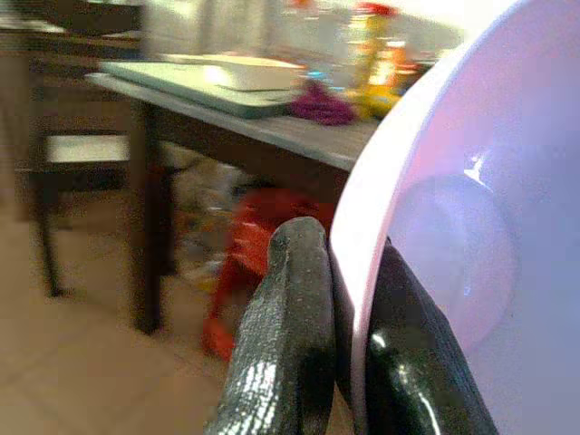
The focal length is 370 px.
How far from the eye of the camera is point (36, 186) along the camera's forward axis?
95.2 centimetres

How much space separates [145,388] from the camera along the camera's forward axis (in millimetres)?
916

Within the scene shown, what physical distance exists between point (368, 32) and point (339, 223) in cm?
108.8

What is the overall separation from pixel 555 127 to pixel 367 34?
1026 millimetres

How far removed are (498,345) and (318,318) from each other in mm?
115

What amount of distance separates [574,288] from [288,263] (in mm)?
132

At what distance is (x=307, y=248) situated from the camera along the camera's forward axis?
7.5 centimetres

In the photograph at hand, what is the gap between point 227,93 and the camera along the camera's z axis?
0.676m

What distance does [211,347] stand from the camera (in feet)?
3.468

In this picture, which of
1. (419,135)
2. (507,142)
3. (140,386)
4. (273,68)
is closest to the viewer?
(419,135)

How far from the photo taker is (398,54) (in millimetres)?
901

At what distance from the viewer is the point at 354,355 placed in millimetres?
60

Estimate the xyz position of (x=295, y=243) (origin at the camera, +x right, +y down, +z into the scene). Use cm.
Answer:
(0.1, 0.7, 7.7)

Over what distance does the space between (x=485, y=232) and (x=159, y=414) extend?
37.48 inches

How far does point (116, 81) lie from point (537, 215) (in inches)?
31.14

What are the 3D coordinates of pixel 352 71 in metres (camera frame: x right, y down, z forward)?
(0.188, -0.415, 1.080)

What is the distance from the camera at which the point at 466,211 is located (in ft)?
0.436

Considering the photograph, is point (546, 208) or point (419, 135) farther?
point (546, 208)

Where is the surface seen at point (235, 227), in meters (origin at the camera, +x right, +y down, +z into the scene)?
(-0.130, 0.038, 0.883)

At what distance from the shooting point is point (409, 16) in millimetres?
1029

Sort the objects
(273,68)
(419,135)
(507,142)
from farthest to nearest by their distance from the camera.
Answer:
(273,68), (507,142), (419,135)

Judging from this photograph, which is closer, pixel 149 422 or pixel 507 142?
pixel 507 142
